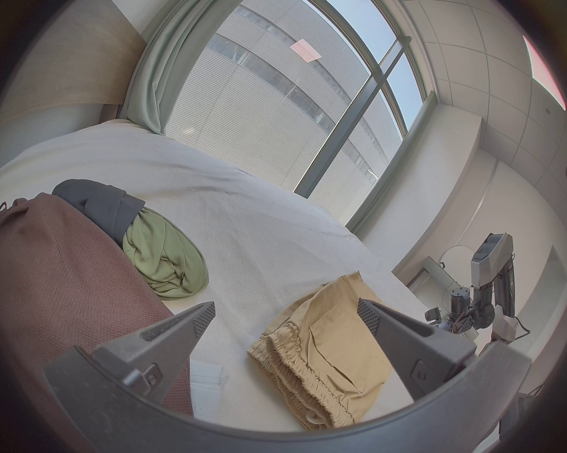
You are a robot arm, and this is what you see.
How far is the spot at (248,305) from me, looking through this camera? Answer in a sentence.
The spot at (248,305) has a depth from the camera of 20.9 centimeters.

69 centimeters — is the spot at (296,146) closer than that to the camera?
no

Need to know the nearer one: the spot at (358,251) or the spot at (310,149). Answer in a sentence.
Of the spot at (358,251) and the spot at (310,149), the one in front from the camera's view is the spot at (358,251).

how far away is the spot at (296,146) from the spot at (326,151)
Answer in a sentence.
distance from the spot at (326,151) to the spot at (296,146) is roughly 31.6 centimeters

